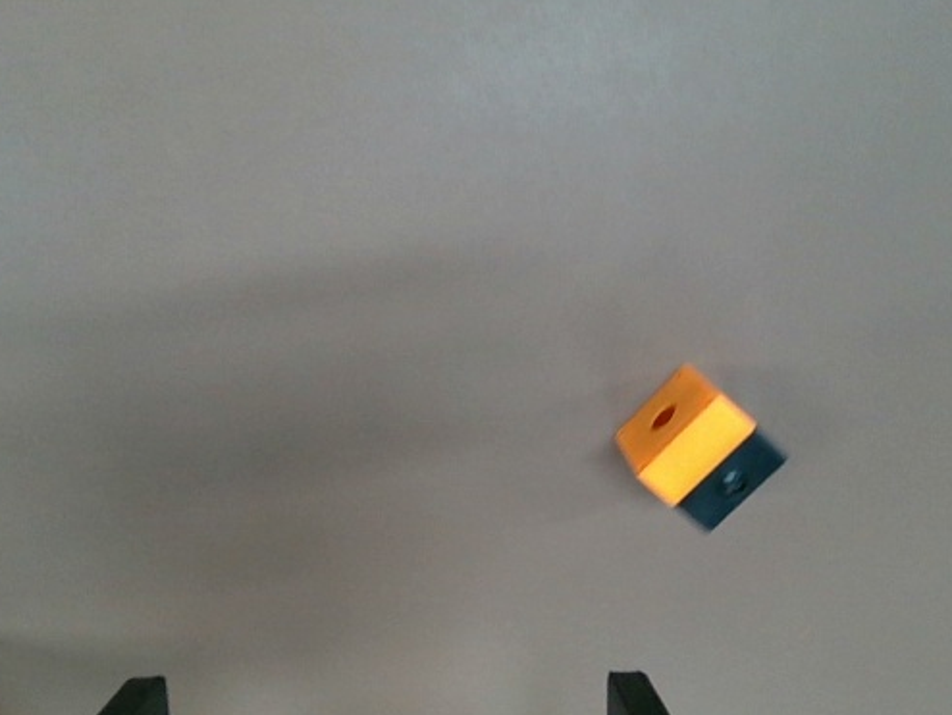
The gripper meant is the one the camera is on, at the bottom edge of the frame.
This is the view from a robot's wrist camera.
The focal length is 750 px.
The lateral shift required before the jaws line up with the orange block is 16.7 centimetres to the right.
The gripper's remaining advance to be level with the orange block is 29.5 centimetres.
In the camera picture, the jaws need to travel toward the orange block by going up.
